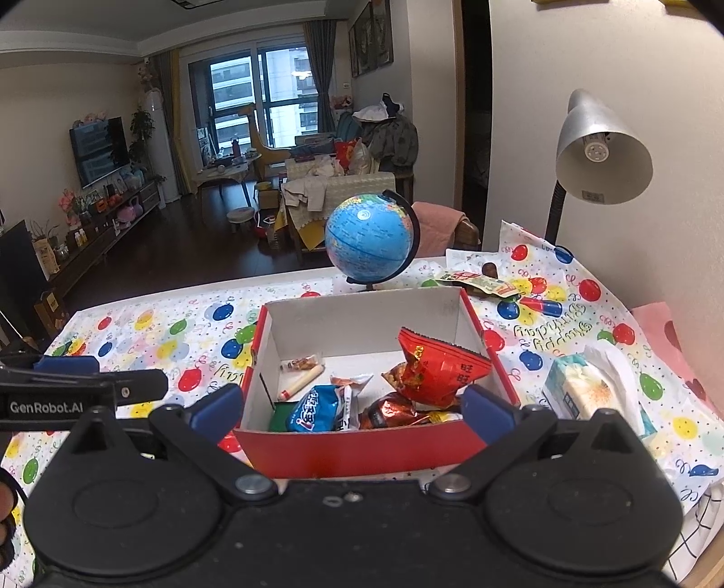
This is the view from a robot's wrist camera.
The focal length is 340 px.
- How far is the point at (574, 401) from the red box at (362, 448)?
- 26 cm
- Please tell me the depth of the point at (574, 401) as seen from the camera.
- 33 cm
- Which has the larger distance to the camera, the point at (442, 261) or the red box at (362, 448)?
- The point at (442, 261)
